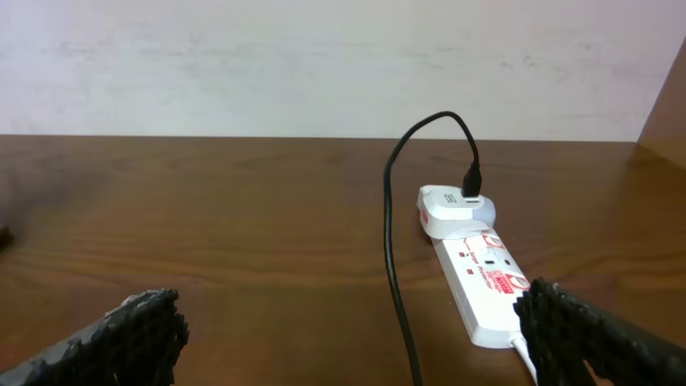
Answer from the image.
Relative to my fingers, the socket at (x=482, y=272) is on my right.
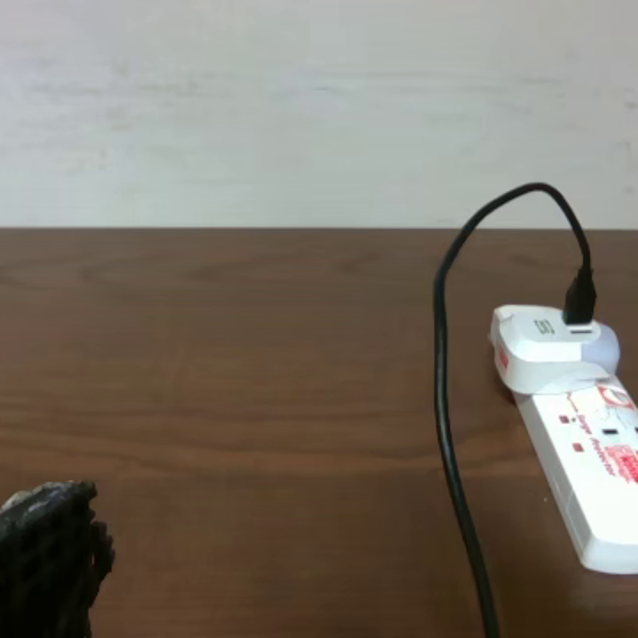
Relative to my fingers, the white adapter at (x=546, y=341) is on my right.
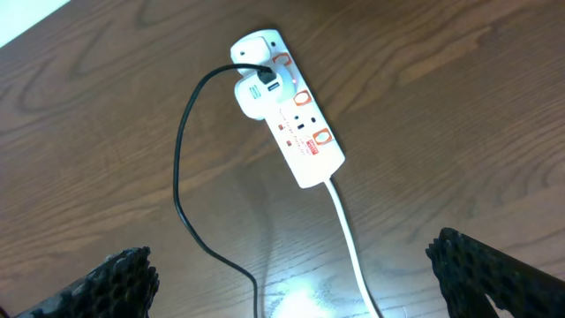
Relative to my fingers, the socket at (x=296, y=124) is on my right.
